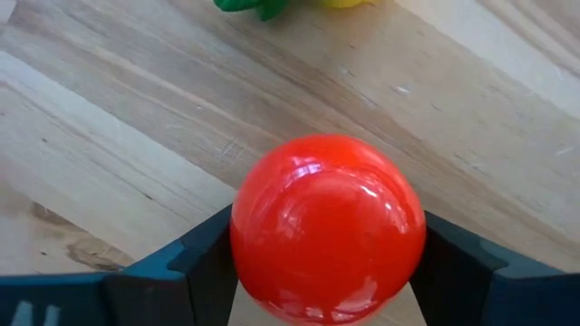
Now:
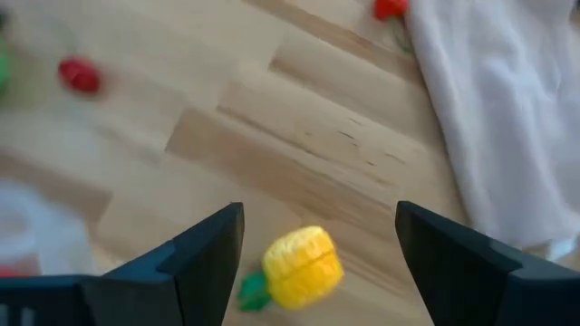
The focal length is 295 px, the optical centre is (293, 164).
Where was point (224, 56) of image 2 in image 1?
out of view
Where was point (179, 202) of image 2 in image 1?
out of view
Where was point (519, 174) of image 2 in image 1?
out of view
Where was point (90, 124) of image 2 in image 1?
out of view
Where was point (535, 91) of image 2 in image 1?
out of view
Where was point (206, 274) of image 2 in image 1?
on the gripper
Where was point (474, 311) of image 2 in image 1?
on the gripper
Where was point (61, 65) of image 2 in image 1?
out of view
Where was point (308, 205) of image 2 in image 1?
out of view
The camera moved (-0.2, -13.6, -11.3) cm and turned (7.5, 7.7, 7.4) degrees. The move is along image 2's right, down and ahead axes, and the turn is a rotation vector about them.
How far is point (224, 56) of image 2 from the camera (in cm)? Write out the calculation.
Same point in image 1: out of view, so can't triangulate
Depth by eye ~ 22.4 cm
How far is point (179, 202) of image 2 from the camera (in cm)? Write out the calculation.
Same point in image 1: out of view, so can't triangulate
Depth by eye ~ 21.5 cm
